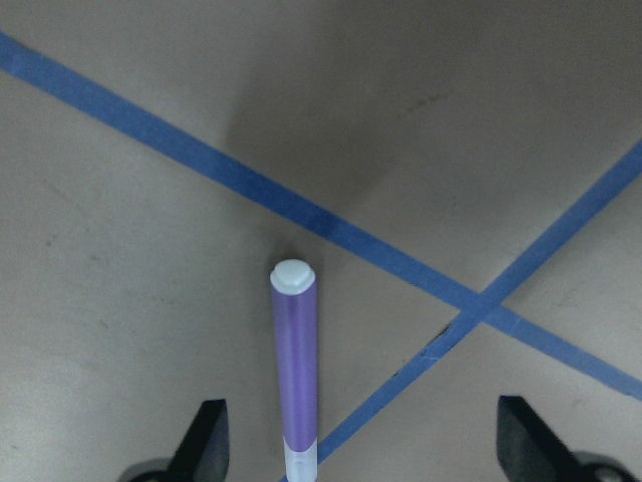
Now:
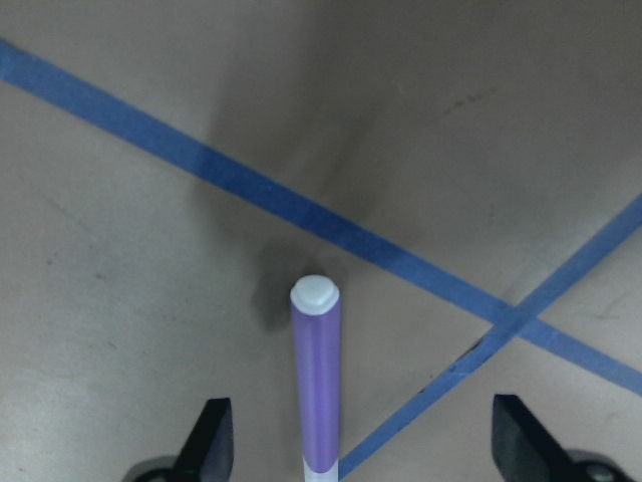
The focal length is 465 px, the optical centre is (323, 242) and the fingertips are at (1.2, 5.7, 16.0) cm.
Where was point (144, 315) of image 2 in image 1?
[135, 296]
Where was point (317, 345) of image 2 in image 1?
[295, 324]
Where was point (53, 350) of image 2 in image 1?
[49, 329]
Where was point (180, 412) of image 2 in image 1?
[167, 391]
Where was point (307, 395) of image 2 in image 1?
[286, 373]
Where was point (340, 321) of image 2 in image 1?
[317, 304]
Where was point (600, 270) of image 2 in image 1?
[557, 260]
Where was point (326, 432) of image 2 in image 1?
[304, 410]
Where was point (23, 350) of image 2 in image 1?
[21, 328]
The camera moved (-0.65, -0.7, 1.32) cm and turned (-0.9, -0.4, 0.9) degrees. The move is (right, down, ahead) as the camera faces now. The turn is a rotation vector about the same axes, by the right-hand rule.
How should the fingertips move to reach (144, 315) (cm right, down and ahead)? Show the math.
Match in image 1: (135, 296)
Lens distortion: small
With the camera's turn undone = (135, 296) rotated by (0.9, 0.4, -0.9) degrees = (140, 291)
Disparity in y = 291 - 315 = -24 px
Pixels from centre = 291 - 242 = 49 px
Depth = (focal length * move down - pixels from centre * move ahead) / disparity = (465 * (-0.7) - 49 * 1.32) / (-24) = (-325.5 - 64.68) / (-24) = -390.18 / (-24) = 16.3 cm
Right of the camera = (x - centre x) * depth / focal length = (144 - 323) * 16.3 / 465 = -6.3 cm
Down from the camera = (y - centre y) * depth / focal length = (315 - 242) * 16.3 / 465 = 2.6 cm
From the fingertips = (right, down, depth) - fingertips = (-6.3, 2.6, 16.3) - (1.2, 5.7, 16.0) = (-7.5, -3.1, 0.3) cm
Is that point where the fingertips would close? no
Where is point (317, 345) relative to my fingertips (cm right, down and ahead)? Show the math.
Match in image 1: (295, 324)
Lens distortion: small
With the camera's turn undone = (295, 324) rotated by (0.9, 0.4, -0.9) degrees = (300, 317)
Disparity in y = 317 - 345 = -28 px
Pixels from centre = 317 - 242 = 75 px
Depth = (focal length * move down - pixels from centre * move ahead) / disparity = (465 * (-0.7) - 75 * 1.32) / (-28) = (-325.5 - 99) / (-28) = -424.5 / (-28) = 15.2 cm
Right of the camera = (x - centre x) * depth / focal length = (317 - 323) * 15.2 / 465 = -0.2 cm
Down from the camera = (y - centre y) * depth / focal length = (345 - 242) * 15.2 / 465 = 3.4 cm
From the fingertips = (right, down, depth) - fingertips = (-0.2, 3.4, 15.2) - (1.2, 5.7, 16.0) = (-1.4, -2.3, -0.8) cm
Is that point where the fingertips would close? no
